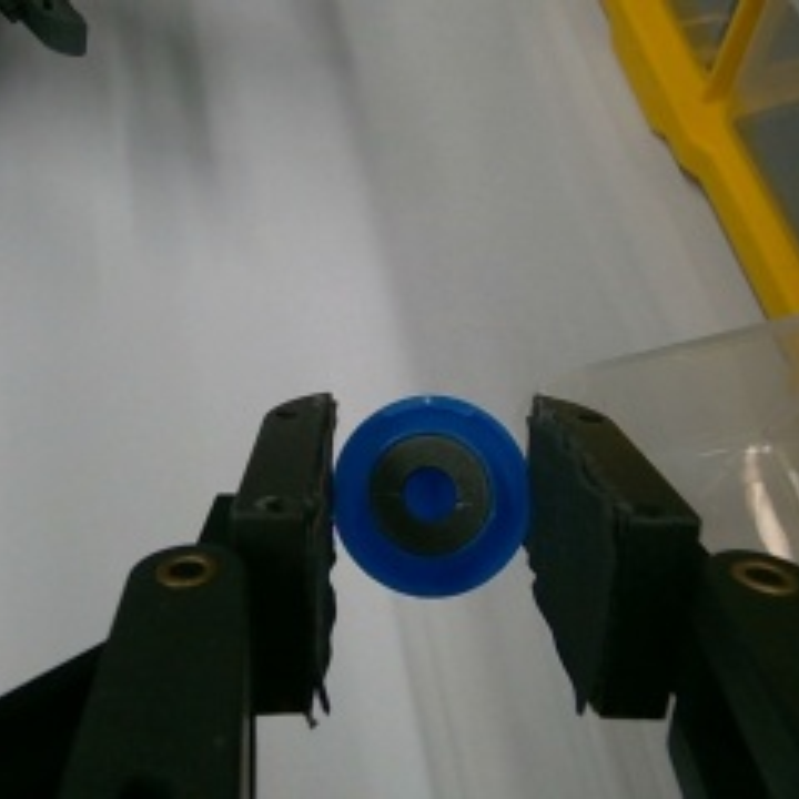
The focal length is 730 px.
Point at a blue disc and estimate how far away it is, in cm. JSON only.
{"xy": [431, 471], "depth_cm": 8.8}
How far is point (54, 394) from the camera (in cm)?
27.4
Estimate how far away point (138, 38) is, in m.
0.341
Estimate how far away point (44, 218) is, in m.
0.307
